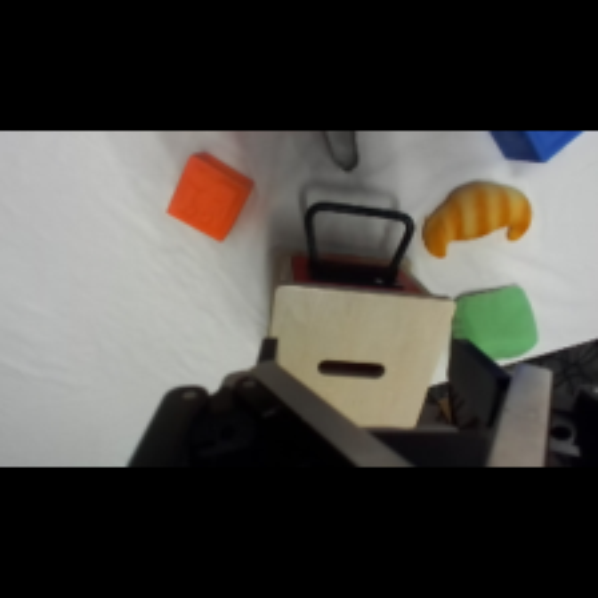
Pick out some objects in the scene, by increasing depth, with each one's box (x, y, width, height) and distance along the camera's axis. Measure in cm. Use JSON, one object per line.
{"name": "orange block", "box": [168, 155, 86, 85], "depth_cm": 28.6}
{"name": "croissant", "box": [424, 182, 107, 77], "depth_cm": 32.7}
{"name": "green block", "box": [454, 286, 85, 74], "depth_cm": 38.3}

